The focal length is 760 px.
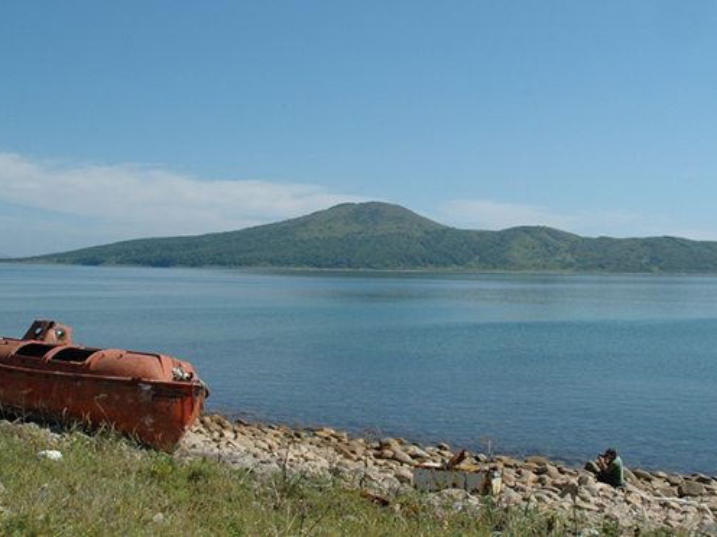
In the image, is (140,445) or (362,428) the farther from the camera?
(362,428)

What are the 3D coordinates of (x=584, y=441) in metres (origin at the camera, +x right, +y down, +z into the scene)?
(6.36, 4.86, 21.05)

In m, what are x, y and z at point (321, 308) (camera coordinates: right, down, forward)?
(-3.74, 4.08, 77.94)

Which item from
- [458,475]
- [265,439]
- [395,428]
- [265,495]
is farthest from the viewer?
[395,428]

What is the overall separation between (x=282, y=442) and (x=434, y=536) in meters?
12.0

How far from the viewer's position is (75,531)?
6.15 m

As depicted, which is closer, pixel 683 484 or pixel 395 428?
pixel 683 484

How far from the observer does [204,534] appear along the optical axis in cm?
680

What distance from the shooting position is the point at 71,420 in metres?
16.5

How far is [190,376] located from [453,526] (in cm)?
1035

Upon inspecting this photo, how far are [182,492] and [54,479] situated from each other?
1.31m

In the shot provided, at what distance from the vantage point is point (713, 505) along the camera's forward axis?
46.9 feet

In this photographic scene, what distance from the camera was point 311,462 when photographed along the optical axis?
1619cm

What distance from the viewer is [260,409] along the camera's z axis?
25.0 metres

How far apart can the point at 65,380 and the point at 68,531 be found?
1097 cm

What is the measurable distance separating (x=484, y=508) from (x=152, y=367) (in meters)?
9.00

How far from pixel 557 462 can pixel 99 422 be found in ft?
35.6

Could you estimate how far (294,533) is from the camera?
7.04 metres

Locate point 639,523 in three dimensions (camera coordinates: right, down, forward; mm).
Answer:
(4235, 3843, 11234)

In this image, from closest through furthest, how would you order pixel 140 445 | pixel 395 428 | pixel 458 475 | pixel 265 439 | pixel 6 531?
pixel 6 531 → pixel 458 475 → pixel 140 445 → pixel 265 439 → pixel 395 428

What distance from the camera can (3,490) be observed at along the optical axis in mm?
7215

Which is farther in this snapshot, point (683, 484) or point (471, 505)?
point (683, 484)

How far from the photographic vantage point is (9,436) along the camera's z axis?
10657 millimetres
